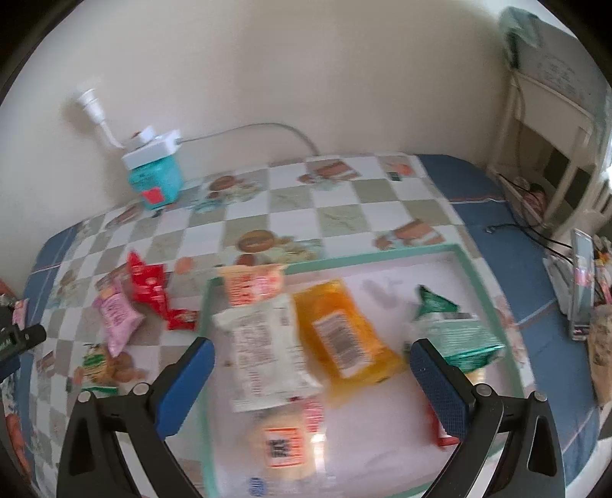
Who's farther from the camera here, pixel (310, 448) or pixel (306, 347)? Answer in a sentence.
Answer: Ranking pixel (310, 448) and pixel (306, 347) by depth, the farther comes out as pixel (306, 347).
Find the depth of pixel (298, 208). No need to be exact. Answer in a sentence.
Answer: The camera sees pixel (298, 208) at a depth of 0.33 m.
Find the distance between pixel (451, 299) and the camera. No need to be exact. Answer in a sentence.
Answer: From where the picture was taken, pixel (451, 299) is about 0.23 m away.
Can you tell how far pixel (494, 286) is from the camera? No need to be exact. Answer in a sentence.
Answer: Looking through the camera, pixel (494, 286) is about 0.24 m away.
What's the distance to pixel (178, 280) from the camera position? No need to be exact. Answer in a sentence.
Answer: Pixel (178, 280) sits 0.27 m from the camera.
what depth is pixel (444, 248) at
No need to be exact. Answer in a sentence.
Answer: The camera is separated from pixel (444, 248) by 0.25 m.
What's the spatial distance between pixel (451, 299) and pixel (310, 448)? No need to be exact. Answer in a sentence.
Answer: As the crow flies, pixel (451, 299) to pixel (310, 448) is 0.21 m.
